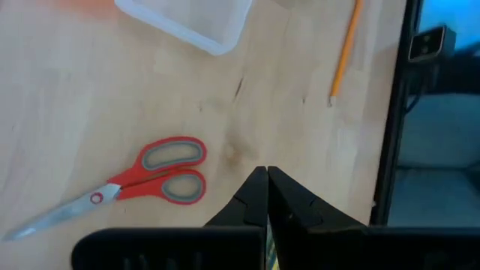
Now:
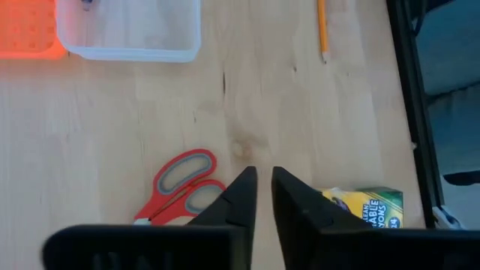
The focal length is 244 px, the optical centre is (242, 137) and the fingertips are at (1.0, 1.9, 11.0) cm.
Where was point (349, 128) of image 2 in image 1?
[329, 170]
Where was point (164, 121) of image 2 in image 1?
[171, 100]
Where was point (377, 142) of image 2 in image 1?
[347, 189]
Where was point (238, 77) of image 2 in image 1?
[253, 88]
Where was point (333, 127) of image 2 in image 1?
[316, 164]
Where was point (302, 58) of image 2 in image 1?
[313, 95]
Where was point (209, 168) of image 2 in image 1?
[198, 159]
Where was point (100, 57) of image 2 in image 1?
[137, 15]
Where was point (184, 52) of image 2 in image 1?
[216, 45]
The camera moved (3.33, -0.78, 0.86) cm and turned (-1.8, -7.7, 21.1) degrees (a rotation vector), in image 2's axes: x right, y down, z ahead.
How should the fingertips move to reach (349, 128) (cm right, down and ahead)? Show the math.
Same point in image 1: (329, 170)
Lens distortion: small
Corrected for the turn = (329, 170) rotated by (1.8, 7.7, -21.1) degrees = (372, 122)
Shift in x = 372 - 349 = 23 px
Pixels from centre = 372 - 242 = 130 px
Depth = (focal length · move right - pixels from centre · move ahead) / shift = (244 · 3.33 - 130 · 0.86) / 23 = (812.52 - 111.8) / 23 = 700.72 / 23 = 30.5 cm
Right of the camera ≈ 13.6 cm
Down from the camera ≈ -1.1 cm
From the fingertips = (right, down, depth) - fingertips = (13.6, -1.1, 30.5) - (1.0, 1.9, 11.0) = (12.6, -3.0, 19.5) cm
Between the fingers? no
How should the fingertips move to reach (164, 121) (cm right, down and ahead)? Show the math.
Same point in image 1: (171, 100)
Lens distortion: small
Corrected for the turn = (171, 100) rotated by (1.8, 7.7, -21.1) degrees = (195, 115)
Shift in x = 195 - 164 = 31 px
Pixels from centre = 195 - 242 = -47 px
Depth = (focal length · move right - pixels from centre · move ahead) / shift = (244 · 3.33 - (-47) · 0.86) / 31 = (812.52 - (-40.42)) / 31 = 852.94 / 31 = 27.5 cm
Right of the camera = (x - centre x) · depth / focal length = (164 - 242) · 27.5 / 244 = -8.8 cm
Down from the camera = (y - centre y) · depth / focal length = (121 - 137) · 27.5 / 244 = -1.8 cm
From the fingertips = (right, down, depth) - fingertips = (-8.8, -1.8, 27.5) - (1.0, 1.9, 11.0) = (-9.8, -3.7, 16.5) cm
Between the fingers? no
